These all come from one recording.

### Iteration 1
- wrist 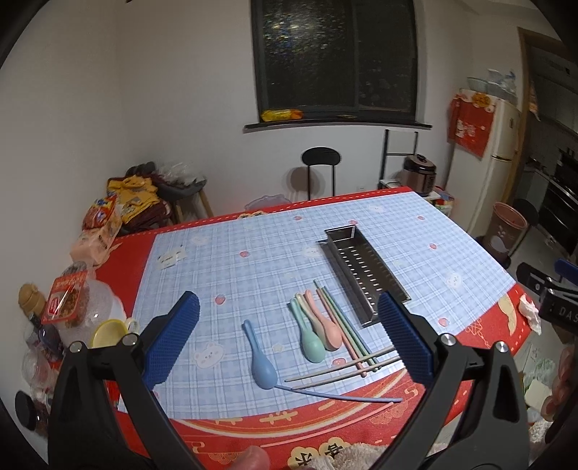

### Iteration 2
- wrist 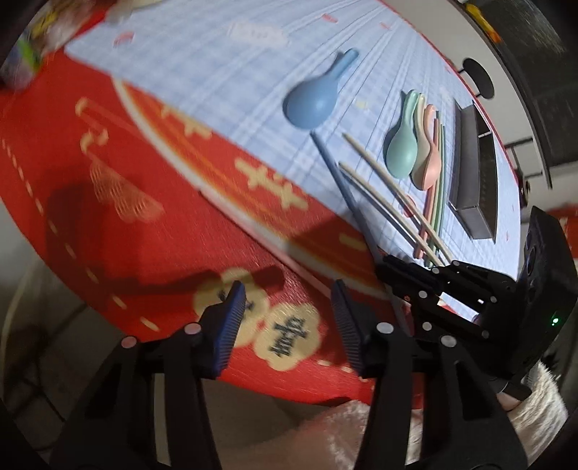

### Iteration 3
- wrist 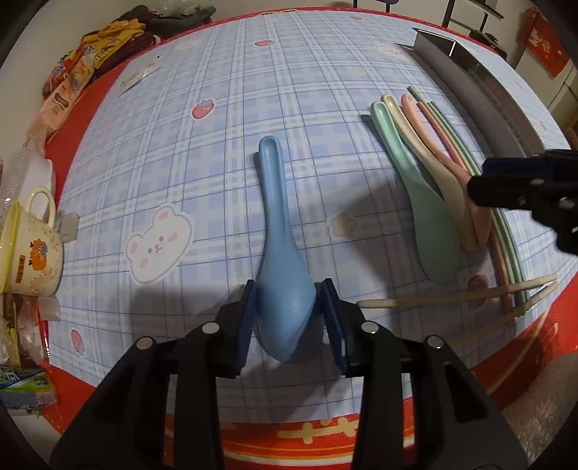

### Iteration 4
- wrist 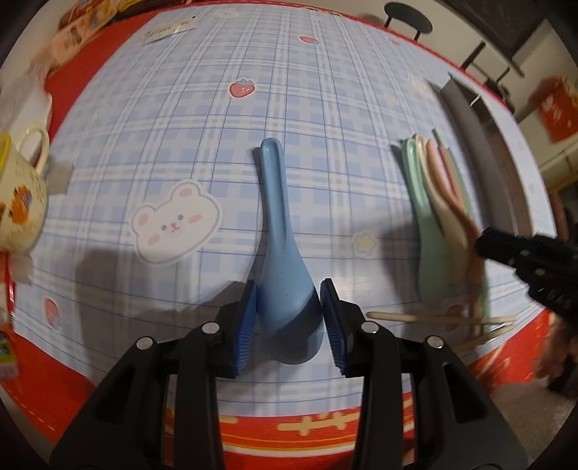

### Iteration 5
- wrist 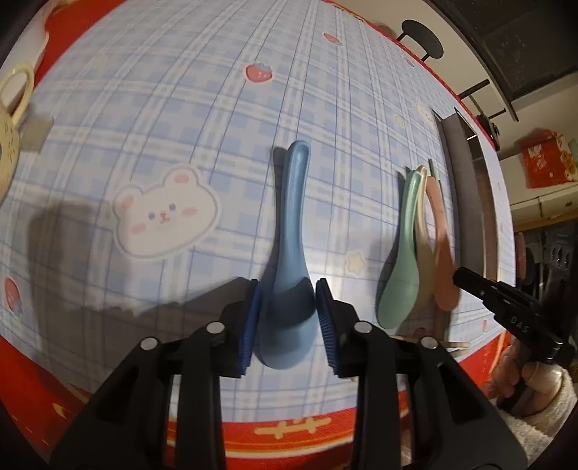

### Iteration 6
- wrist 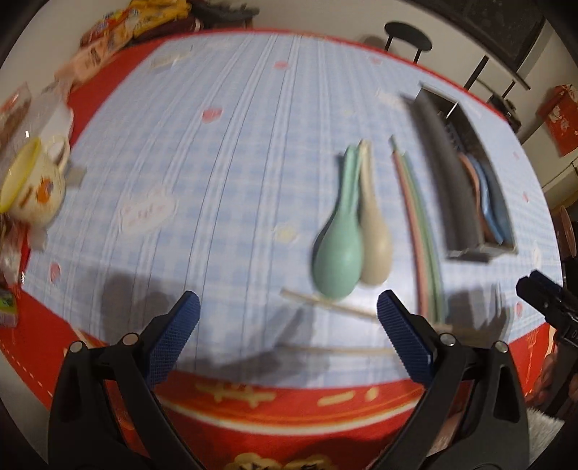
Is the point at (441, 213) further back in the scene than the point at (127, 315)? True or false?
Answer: true
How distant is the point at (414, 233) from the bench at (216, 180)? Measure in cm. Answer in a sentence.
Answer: The segment joining the bench at (216, 180) and the point at (414, 233) has a length of 20.1 cm.
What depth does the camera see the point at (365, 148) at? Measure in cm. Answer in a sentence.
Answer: In camera coordinates, the point at (365, 148) has a depth of 21.4 cm.
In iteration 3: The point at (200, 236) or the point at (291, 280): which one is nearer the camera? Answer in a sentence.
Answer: Looking at the point at (200, 236) and the point at (291, 280), the camera sits closer to the point at (291, 280).
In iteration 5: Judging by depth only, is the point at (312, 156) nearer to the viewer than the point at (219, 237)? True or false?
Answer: false
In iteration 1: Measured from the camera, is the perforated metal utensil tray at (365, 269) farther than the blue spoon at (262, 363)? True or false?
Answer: true
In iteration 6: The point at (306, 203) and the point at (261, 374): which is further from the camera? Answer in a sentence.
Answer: Measured from the camera, the farther of the point at (306, 203) and the point at (261, 374) is the point at (306, 203).
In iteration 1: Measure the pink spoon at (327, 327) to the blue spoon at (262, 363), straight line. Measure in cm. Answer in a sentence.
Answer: The pink spoon at (327, 327) and the blue spoon at (262, 363) sit about 13.7 cm from each other.
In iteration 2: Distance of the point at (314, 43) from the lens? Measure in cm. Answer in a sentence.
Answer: The point at (314, 43) is at a depth of 18.9 cm.
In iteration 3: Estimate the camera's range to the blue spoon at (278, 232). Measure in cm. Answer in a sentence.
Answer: The estimated depth of the blue spoon at (278, 232) from the camera is 13.4 cm.
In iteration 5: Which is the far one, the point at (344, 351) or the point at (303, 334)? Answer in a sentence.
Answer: Comparing the point at (303, 334) and the point at (344, 351), the more distant object is the point at (303, 334).
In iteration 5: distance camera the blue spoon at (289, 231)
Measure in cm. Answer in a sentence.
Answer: The picture puts the blue spoon at (289, 231) at a depth of 13.4 cm.
